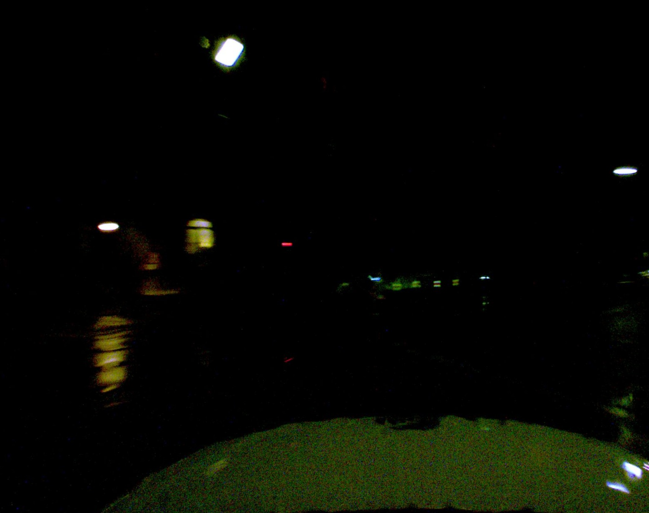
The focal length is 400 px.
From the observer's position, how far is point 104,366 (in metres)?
7.08

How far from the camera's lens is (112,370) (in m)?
6.73

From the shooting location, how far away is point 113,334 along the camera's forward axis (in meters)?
10.7

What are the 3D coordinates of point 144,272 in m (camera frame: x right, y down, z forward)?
(-9.64, 0.92, 24.77)

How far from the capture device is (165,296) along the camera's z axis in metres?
23.8

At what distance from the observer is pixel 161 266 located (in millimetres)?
24404

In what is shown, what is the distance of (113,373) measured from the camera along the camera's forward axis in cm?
670

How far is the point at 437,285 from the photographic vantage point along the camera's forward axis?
22613 mm

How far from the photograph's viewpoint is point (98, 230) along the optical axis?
88.5ft

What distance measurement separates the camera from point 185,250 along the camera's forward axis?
2516cm
